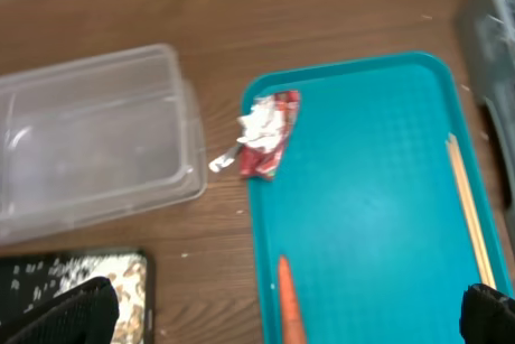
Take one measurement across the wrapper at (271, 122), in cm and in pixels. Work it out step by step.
Real size: about 13.6 cm
Edge pixels: (240, 172), (293, 89)
Apparent size = sqrt((293 - 240)^2 + (172 - 89)^2) = 98 px
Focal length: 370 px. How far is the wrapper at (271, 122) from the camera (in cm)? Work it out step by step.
Distance = focal length * real size / apparent size = 370 * 13.6 / 98 = 51.3 cm
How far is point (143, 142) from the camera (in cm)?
53.0
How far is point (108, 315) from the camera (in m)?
0.093
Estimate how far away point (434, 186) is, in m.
0.483
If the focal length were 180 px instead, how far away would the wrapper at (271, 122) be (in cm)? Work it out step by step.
Distance = focal length * real size / apparent size = 180 * 13.6 / 98 = 25.0 cm
